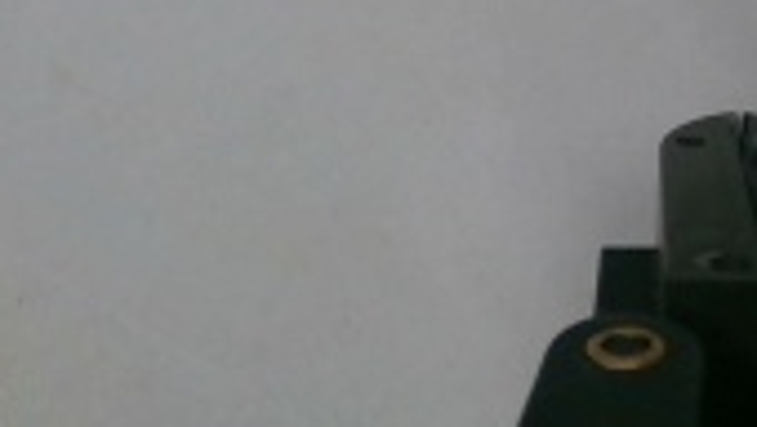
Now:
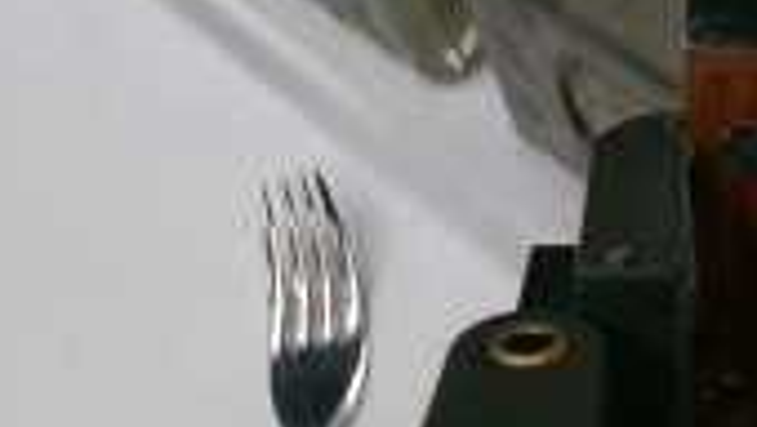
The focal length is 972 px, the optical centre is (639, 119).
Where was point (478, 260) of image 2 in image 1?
out of view
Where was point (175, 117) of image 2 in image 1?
out of view
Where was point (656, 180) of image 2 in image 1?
on the gripper
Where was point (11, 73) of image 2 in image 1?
out of view
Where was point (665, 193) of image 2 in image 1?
on the gripper
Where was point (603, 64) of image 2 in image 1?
out of view
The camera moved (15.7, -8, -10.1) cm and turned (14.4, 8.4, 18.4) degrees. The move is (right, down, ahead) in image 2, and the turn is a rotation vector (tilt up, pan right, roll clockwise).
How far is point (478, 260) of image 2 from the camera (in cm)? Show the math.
Match in image 1: out of view, so can't triangulate
Estimated depth ≈ 24.4 cm
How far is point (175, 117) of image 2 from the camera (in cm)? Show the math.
Match in image 1: out of view, so can't triangulate
Estimated depth ≈ 28.0 cm
